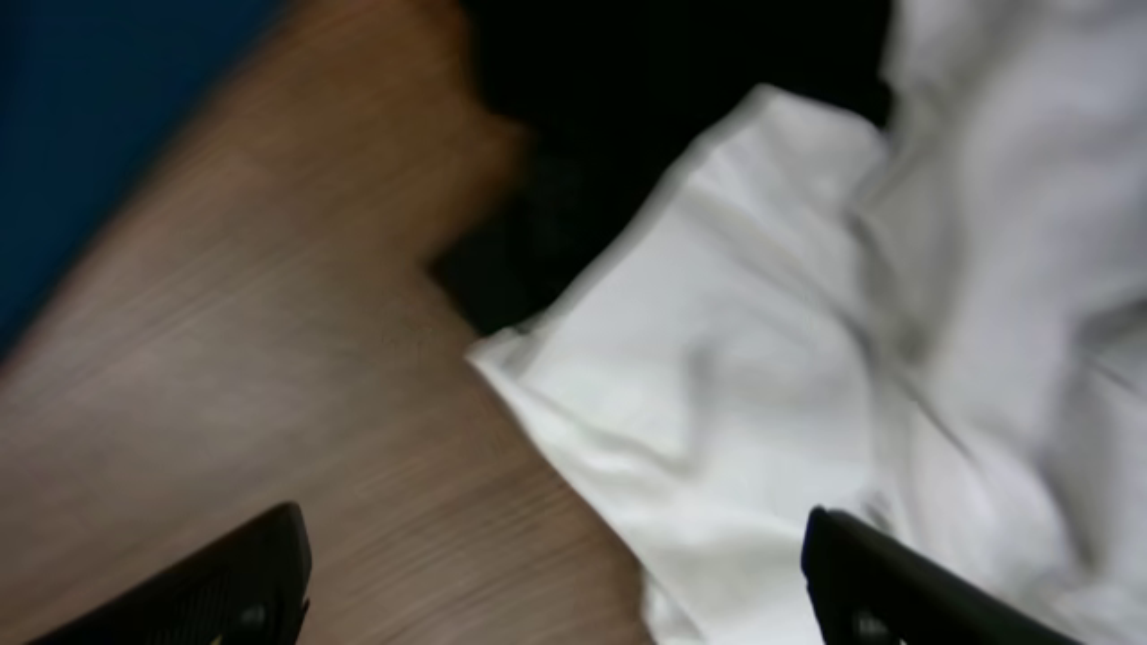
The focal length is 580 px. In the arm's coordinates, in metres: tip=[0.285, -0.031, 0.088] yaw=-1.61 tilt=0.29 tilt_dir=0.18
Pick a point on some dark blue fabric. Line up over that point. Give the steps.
Dark blue fabric: at (110, 61)
Going straight down, the gripper lands at: (586, 403)
Offset right in the picture ~ -0.151 m
Offset up in the picture ~ 0.101 m
Picture right, in the arm's axes = (cos(yaw), sin(yaw)) = (cos(-1.61), sin(-1.61)) = (-0.039, -0.999)
Picture up, in the arm's axes = (-sin(yaw), cos(yaw)) = (0.999, -0.039)
Move = offset right * picture right + offset up * picture up = -0.151 * (-0.039, -0.999) + 0.101 * (0.999, -0.039) = (0.107, 0.147) m
Target = tip + move = (0.285, -0.031) + (0.107, 0.147) = (0.392, 0.116) m
Length of the move = sqrt(0.107**2 + 0.147**2) = 0.182 m
Lined up already (within 0.02 m)? 0.182 >= 0.02, so no
